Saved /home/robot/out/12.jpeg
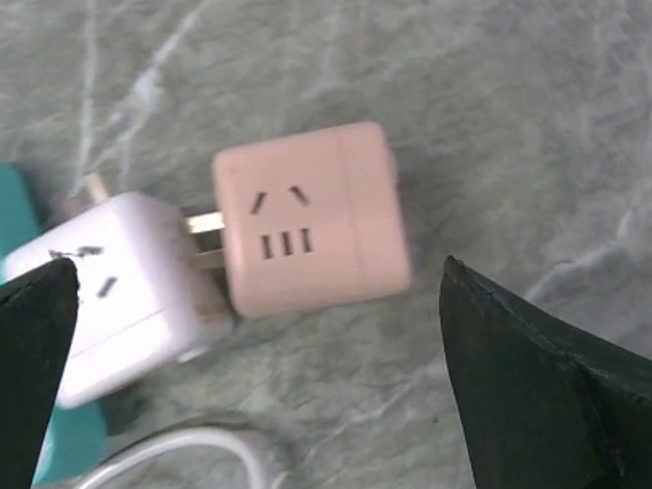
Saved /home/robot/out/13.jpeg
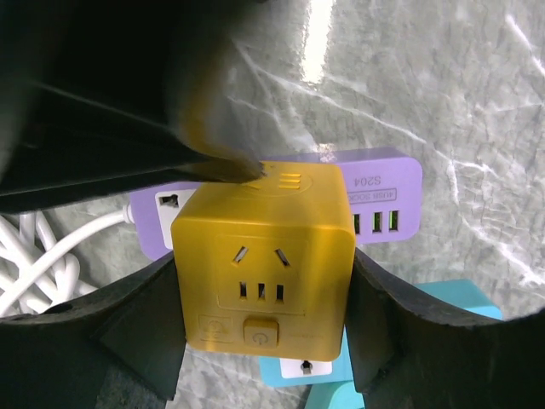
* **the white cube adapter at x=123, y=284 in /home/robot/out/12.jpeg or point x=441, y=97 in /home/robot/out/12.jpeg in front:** The white cube adapter at x=123, y=284 in /home/robot/out/12.jpeg.
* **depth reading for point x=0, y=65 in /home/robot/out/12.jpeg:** 27.4 cm.
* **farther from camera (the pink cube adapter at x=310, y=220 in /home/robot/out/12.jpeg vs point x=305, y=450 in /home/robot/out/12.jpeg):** Point x=305, y=450 in /home/robot/out/12.jpeg.
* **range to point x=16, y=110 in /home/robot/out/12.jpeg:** 27.2 cm.
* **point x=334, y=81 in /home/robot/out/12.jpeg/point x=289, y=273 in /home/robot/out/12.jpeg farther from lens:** Point x=334, y=81 in /home/robot/out/12.jpeg.
